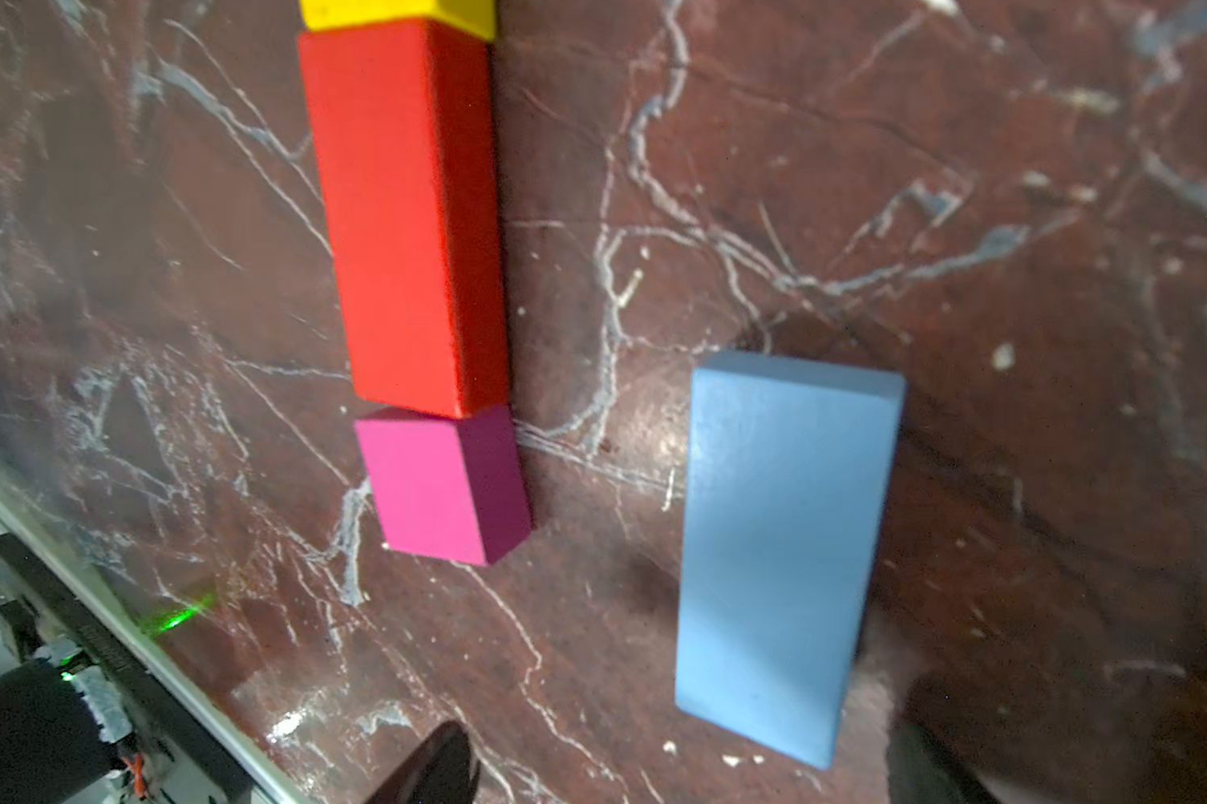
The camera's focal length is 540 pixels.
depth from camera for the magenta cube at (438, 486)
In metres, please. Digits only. 0.110
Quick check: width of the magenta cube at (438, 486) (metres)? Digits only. 0.033
